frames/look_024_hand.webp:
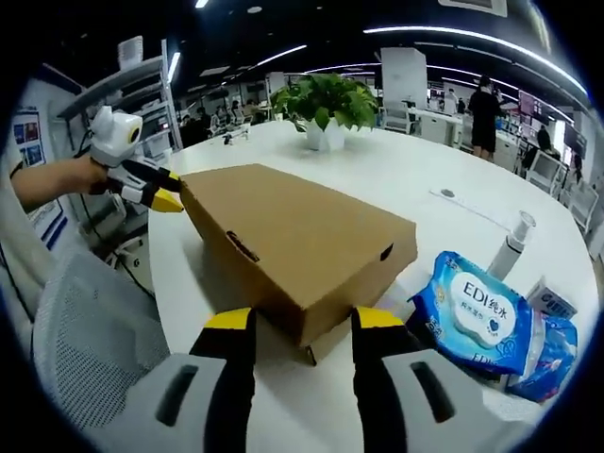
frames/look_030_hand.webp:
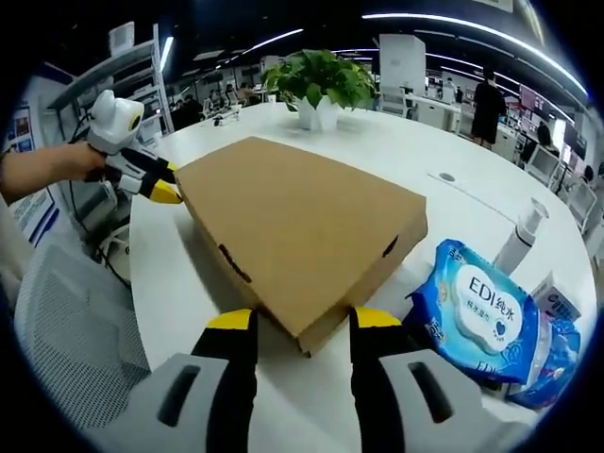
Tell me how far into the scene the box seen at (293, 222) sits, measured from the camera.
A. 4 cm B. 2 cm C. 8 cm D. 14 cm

D. 14 cm

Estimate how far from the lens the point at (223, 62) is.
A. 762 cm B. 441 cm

B. 441 cm

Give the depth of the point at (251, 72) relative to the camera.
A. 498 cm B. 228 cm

A. 498 cm

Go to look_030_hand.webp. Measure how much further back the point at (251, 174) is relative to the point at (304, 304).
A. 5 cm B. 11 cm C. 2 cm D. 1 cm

B. 11 cm

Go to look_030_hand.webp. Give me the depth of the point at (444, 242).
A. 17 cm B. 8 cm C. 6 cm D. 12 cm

A. 17 cm

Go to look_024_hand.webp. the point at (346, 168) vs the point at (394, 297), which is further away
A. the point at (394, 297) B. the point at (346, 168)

B. the point at (346, 168)

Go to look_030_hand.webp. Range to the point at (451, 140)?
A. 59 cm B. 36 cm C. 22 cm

A. 59 cm

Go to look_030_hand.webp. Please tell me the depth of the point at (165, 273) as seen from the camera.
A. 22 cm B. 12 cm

A. 22 cm

